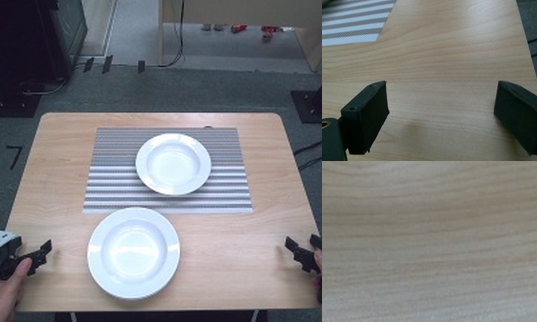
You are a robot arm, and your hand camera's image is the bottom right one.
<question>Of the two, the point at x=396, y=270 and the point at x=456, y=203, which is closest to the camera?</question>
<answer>the point at x=396, y=270</answer>
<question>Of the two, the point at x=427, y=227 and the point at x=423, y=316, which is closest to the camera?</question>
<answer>the point at x=423, y=316</answer>
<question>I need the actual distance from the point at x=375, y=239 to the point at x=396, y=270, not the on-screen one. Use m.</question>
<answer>about 0.014 m</answer>
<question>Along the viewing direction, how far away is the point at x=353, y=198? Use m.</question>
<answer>about 0.138 m</answer>
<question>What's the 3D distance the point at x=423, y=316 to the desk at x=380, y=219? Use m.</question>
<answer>about 0.042 m</answer>
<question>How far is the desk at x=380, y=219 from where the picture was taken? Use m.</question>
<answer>about 0.135 m</answer>
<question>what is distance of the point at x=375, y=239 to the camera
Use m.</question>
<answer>about 0.130 m</answer>
